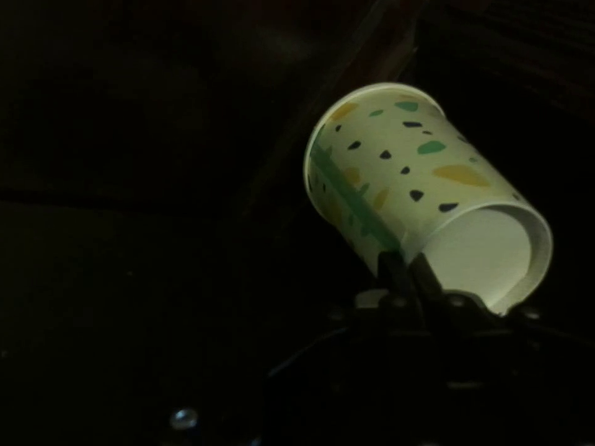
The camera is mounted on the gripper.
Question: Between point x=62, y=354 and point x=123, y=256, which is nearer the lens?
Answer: Point x=62, y=354

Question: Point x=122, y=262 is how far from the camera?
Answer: About 23 centimeters

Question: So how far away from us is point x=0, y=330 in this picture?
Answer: About 17 centimeters

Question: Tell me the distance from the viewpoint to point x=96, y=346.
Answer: About 18 centimeters

